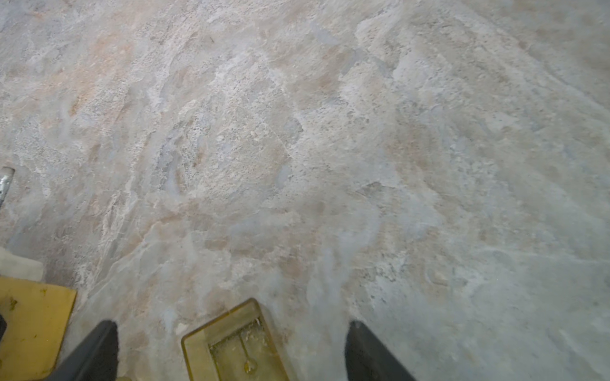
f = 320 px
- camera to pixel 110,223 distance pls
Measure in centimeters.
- 22 cm or so.
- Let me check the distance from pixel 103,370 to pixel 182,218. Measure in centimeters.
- Estimated: 14 cm.
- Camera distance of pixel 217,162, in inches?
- About 9 in from the camera.
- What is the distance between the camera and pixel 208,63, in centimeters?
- Its depth is about 26 cm.
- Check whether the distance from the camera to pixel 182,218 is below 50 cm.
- Yes.
